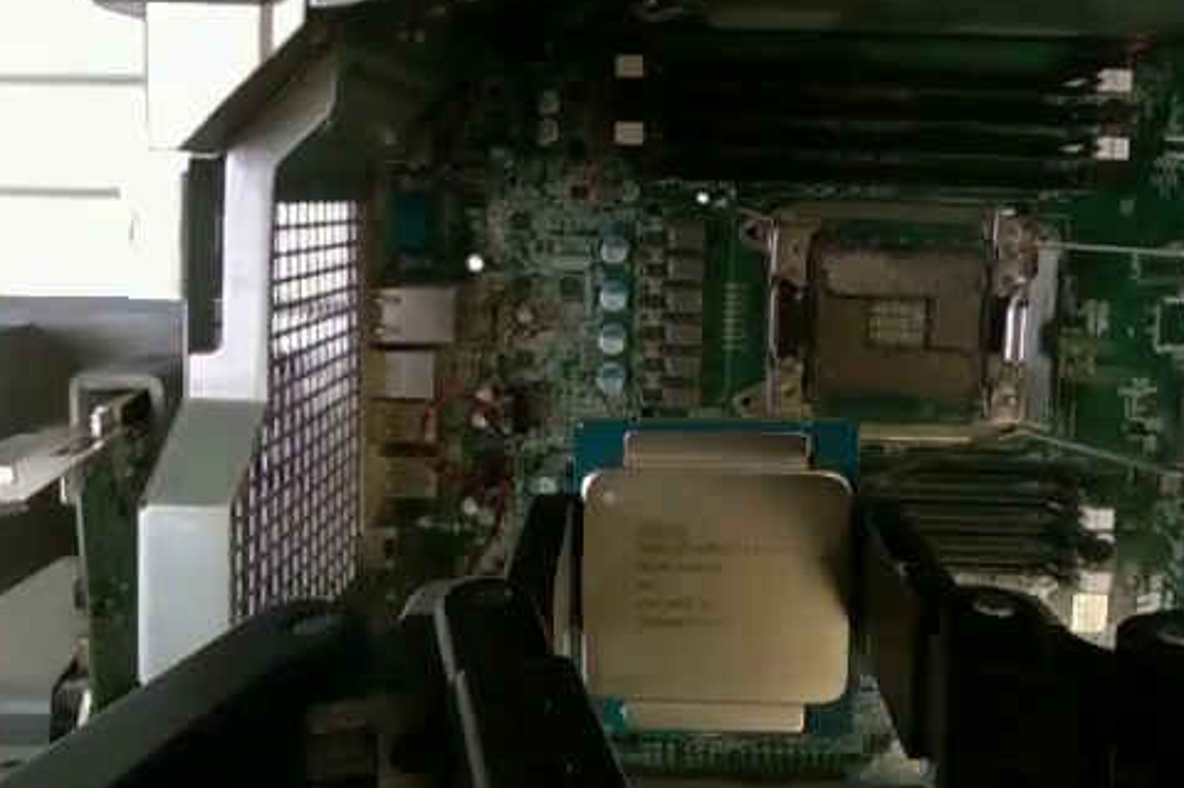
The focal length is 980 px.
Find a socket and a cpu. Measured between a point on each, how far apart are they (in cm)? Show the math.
Socket: pixel (891, 324), depth: about 31.6 cm
Cpu: pixel (718, 599), depth: about 13.4 cm
Offset in the image plane: about 7.5 cm
Depth offset = 31.6 - 13.4 = 18.2 cm
Total distance = sqrt(offset in the image plane^2 + depth offset^2) = sqrt(7.5^2 + 18.2^2) = 19.7 cm
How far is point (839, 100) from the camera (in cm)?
31.5
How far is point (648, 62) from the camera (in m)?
0.305
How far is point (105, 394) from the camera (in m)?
0.304
